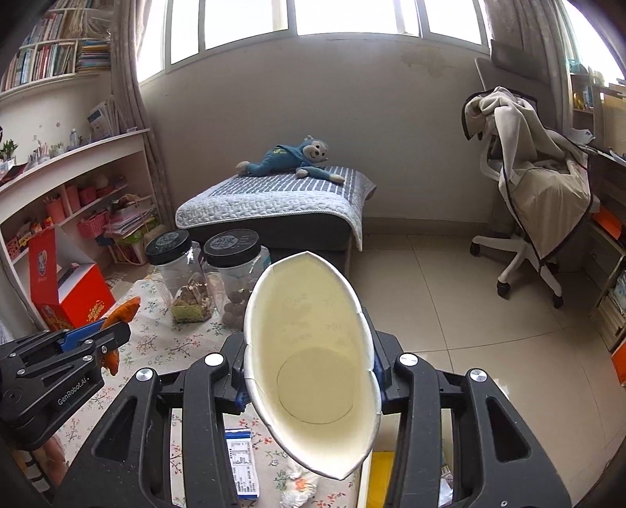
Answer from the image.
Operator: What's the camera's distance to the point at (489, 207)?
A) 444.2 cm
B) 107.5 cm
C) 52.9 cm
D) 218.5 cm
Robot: B
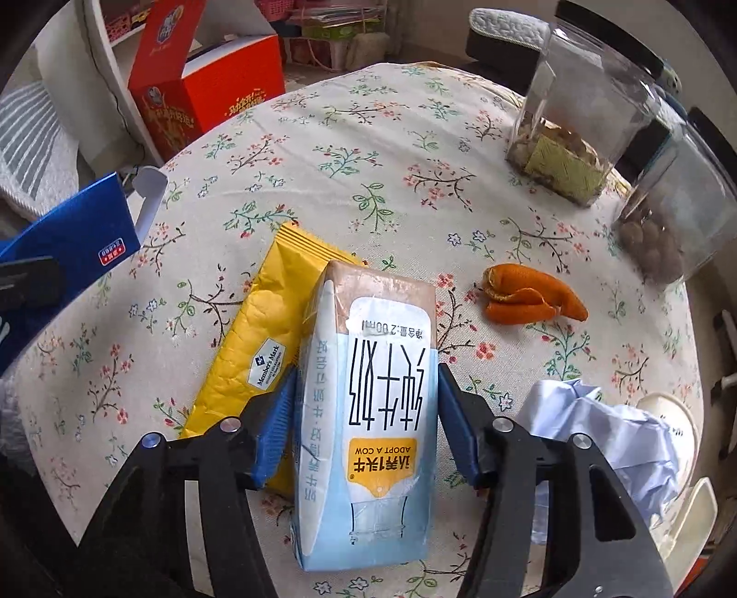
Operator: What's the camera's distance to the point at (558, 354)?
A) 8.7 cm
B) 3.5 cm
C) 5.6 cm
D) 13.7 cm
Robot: D
